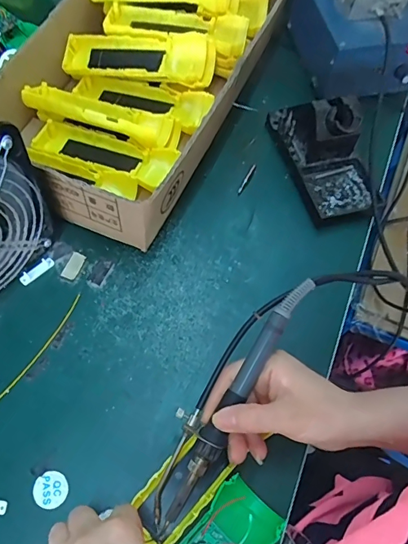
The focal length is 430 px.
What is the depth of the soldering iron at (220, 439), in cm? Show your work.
Edges: (310, 278), (156, 526)
Physical size across the line of sight ≈ 21.2 cm
Apparent size = √((310 - 156)² + (526 - 278)²) = 292 px
Distance = focal length · physical size / apparent size = 430 · 21.2 / 292 = 31.2 cm
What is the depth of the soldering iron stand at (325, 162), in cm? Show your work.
Edges: (303, 103), (329, 224)
Physical size across the line of sight ≈ 13.0 cm
Apparent size = √((329 - 303)² + (224 - 103)²) = 124 px
Distance = focal length · physical size / apparent size = 430 · 13.0 / 124 = 45.1 cm
